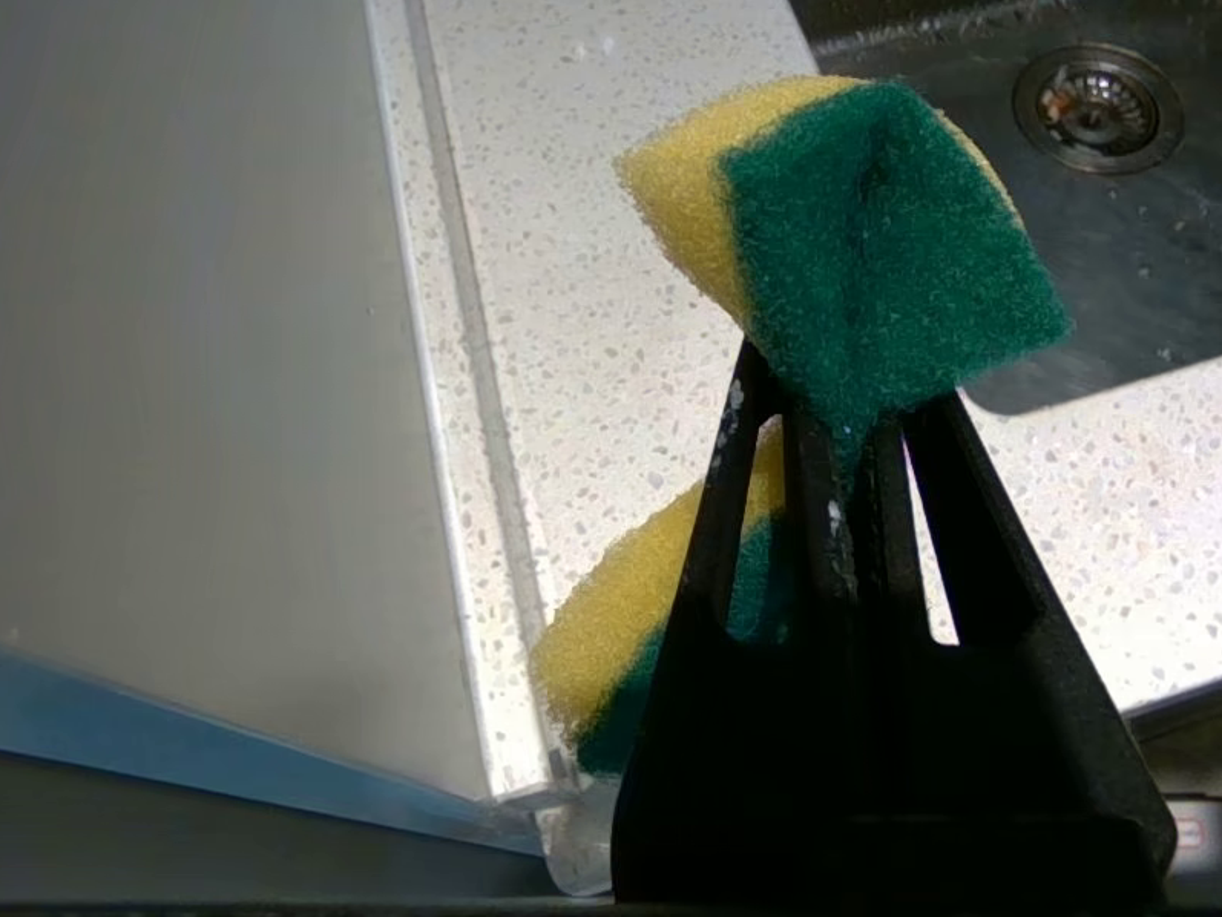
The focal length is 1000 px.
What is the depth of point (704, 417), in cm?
33.7
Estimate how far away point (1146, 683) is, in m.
0.294
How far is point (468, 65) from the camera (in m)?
0.399
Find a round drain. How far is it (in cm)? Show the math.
Location: (1101, 121)
Edges: (1015, 109), (1179, 109)
Size in the image = 1179 − 1015 = 164 px
Real size ≈ 11.2 cm
Depth = focal length × real size / size in the image = 1000 × 11.2 / 164 = 68.3 cm
